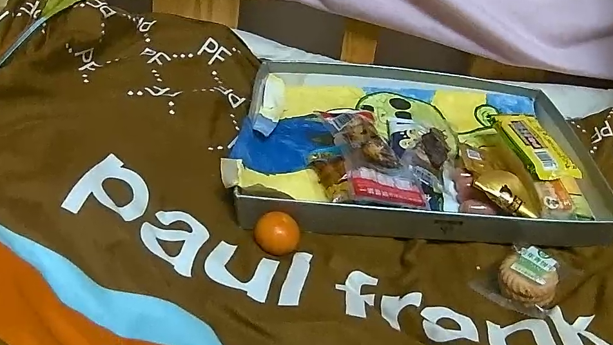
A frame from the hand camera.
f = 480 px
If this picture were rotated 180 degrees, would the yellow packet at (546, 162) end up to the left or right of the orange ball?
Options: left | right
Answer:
left
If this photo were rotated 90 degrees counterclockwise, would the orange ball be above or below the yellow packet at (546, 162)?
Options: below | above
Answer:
below
